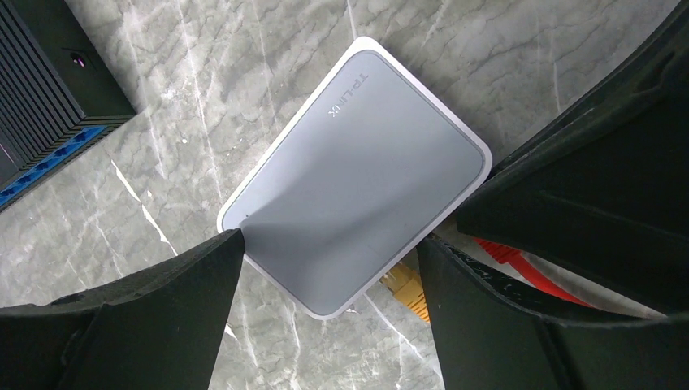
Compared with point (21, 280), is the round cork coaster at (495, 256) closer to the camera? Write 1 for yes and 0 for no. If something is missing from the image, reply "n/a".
n/a
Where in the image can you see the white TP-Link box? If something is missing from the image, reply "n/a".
(358, 171)
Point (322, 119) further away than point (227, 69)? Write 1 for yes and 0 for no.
0
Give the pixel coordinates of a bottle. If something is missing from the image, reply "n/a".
n/a
